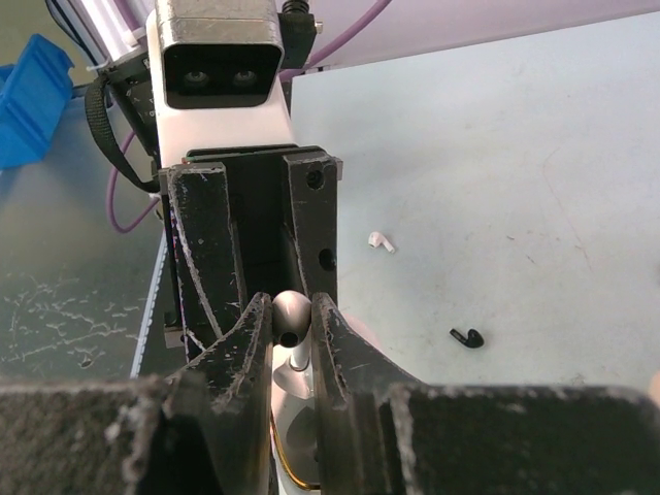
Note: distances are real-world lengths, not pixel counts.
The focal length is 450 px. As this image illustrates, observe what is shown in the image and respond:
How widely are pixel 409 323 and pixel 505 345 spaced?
88 mm

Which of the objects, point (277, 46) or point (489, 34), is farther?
point (489, 34)

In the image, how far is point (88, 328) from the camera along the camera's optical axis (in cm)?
49.8

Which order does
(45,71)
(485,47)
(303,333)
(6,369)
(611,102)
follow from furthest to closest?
(45,71) > (485,47) > (611,102) > (6,369) > (303,333)

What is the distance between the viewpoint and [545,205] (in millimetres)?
497

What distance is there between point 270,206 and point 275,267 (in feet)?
0.095

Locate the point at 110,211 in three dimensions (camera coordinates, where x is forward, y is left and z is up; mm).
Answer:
(582, 299, 48)

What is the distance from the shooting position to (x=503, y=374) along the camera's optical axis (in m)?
0.405

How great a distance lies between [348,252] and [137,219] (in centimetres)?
29.4

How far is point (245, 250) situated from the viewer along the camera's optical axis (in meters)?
0.192

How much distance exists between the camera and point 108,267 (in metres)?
0.545

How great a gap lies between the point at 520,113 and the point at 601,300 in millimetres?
265

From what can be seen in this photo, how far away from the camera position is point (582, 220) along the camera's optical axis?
0.480m

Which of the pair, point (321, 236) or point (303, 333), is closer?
point (303, 333)

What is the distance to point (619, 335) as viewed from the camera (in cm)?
41.0

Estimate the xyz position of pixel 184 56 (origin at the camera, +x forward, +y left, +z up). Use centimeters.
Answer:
(14.4, 4.9, 6.4)

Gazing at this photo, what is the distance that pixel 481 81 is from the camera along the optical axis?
0.628 m
